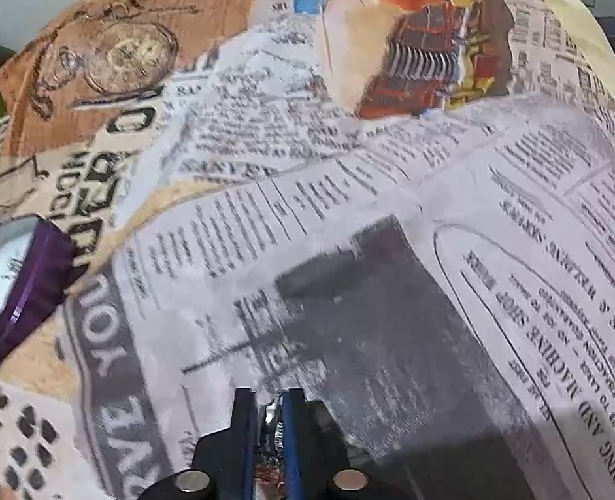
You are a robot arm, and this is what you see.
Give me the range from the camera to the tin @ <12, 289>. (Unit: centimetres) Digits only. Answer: 17.8
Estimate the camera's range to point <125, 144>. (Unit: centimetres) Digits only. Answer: 27.3
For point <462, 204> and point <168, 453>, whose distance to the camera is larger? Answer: point <462, 204>
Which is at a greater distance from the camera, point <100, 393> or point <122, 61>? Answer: point <122, 61>
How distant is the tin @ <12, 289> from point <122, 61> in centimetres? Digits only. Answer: 39.3
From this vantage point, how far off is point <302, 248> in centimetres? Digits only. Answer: 15.7
